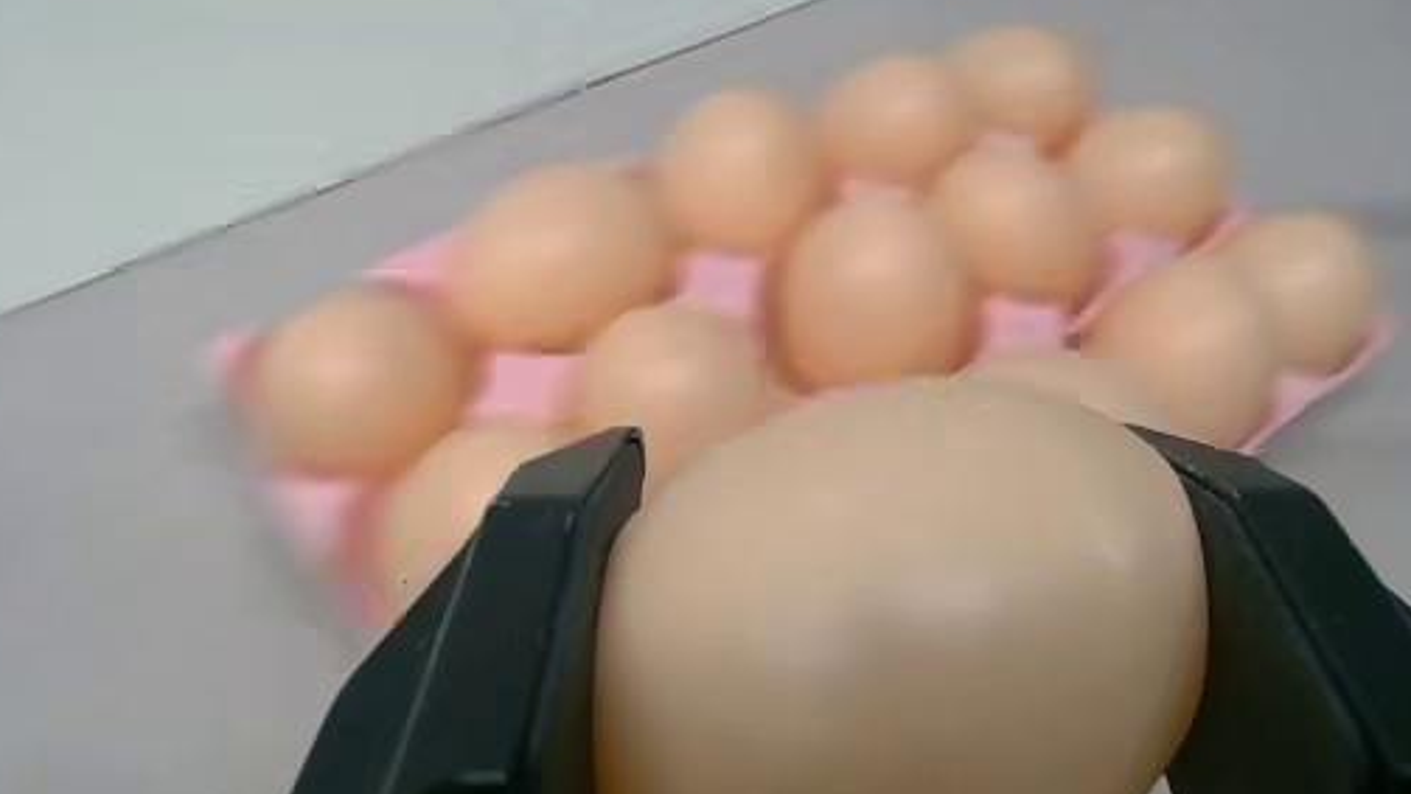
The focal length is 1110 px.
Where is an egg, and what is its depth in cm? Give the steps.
Position in the image: (907, 627)
Opposite edges: (598, 666), (1202, 666)
Size in pixels = 1202 - 598 = 604 px
Physical size ≈ 4.2 cm
Depth = focal length · physical size / size in pixels = 1110 · 4.2 / 604 = 7.7 cm
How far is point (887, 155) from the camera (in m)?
0.234
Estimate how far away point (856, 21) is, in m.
0.327
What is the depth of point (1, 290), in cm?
22.2
